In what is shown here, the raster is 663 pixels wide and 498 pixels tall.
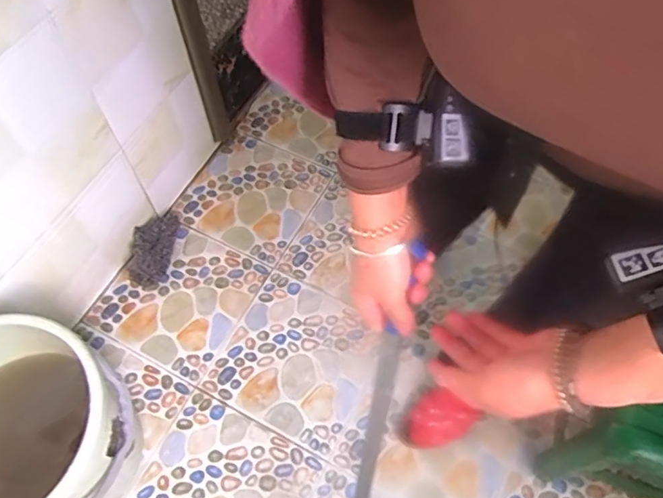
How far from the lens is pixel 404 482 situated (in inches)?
40.40

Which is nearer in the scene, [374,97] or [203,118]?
[374,97]

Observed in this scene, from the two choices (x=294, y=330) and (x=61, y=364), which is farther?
(x=294, y=330)

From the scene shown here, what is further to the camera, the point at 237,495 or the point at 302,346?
the point at 302,346

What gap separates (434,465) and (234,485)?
1.264 ft

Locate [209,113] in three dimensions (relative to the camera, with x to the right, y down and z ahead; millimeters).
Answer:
(-297, -330, 1299)

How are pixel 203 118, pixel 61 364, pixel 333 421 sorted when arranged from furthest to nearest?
pixel 203 118
pixel 333 421
pixel 61 364

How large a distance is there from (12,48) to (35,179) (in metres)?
0.23

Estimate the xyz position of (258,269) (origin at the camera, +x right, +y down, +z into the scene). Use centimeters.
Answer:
(-16.7, 4.6, 121.6)

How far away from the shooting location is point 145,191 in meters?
1.19

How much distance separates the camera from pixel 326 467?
1.02 m

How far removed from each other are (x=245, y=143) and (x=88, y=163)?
1.590 ft

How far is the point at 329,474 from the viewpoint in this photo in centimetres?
101.3

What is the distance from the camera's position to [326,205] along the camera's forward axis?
4.231 feet

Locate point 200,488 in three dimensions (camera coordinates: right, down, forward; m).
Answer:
(-0.245, 0.446, 1.002)

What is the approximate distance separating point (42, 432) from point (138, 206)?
19.48 inches

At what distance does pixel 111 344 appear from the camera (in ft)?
3.69

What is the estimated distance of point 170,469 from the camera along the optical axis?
1012 mm

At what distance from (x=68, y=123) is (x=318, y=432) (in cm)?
72.4

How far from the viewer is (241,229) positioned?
4.153 feet

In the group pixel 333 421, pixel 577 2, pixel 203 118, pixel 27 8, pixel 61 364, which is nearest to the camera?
pixel 577 2

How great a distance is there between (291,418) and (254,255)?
377mm

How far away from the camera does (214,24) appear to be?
1.64m
